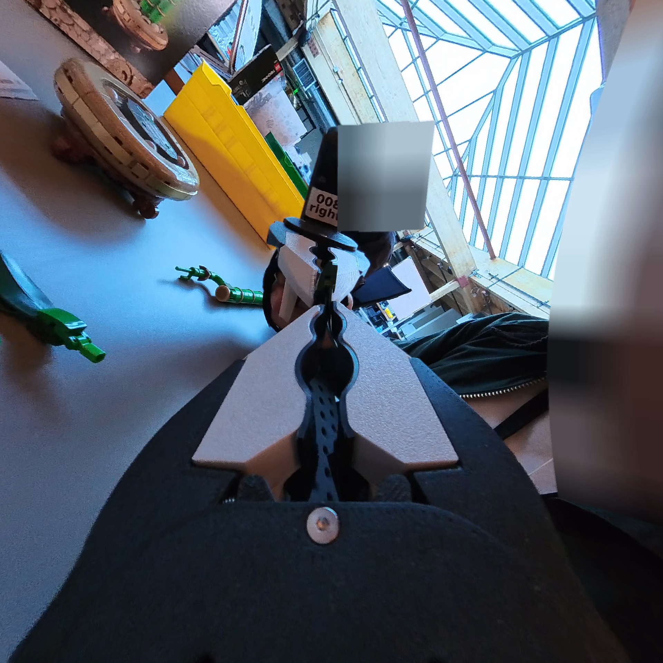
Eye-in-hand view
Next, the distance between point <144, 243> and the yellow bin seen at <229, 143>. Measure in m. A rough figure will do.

0.34

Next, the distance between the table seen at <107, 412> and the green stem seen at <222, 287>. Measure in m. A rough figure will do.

0.16

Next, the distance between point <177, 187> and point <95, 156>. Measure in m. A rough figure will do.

0.05

